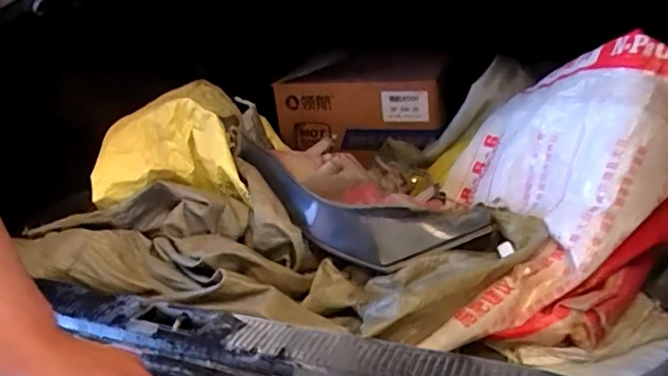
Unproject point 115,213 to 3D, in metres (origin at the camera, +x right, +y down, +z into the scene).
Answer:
(-0.333, 0.039, 0.826)

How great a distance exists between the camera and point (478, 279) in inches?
24.49

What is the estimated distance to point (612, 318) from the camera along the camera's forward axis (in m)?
0.637

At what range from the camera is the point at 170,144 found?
849 mm

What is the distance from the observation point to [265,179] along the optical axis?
32.87 inches

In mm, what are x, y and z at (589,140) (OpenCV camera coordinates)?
(328, -62, 696)

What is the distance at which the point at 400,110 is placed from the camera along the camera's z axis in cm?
108.9

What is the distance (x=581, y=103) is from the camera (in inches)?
28.51

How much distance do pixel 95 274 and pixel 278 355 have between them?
425 millimetres

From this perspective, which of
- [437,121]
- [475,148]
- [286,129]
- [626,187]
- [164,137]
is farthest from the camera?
[286,129]

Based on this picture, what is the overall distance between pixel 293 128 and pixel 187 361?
783mm

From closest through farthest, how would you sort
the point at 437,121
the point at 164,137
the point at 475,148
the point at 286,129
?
1. the point at 164,137
2. the point at 475,148
3. the point at 437,121
4. the point at 286,129

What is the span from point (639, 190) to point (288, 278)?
0.443 m

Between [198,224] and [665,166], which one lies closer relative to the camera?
[665,166]

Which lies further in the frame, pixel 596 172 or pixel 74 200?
pixel 74 200

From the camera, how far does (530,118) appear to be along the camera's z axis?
2.686ft

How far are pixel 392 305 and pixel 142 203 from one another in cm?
43.5

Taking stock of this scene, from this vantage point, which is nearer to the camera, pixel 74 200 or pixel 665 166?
pixel 665 166

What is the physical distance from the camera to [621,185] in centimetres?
64.3

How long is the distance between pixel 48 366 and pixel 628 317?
613 mm

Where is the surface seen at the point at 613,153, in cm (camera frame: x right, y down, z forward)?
(34.2, -4.3, 66.3)

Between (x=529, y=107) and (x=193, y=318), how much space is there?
60.3cm

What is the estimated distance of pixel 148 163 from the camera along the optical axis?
0.827 metres
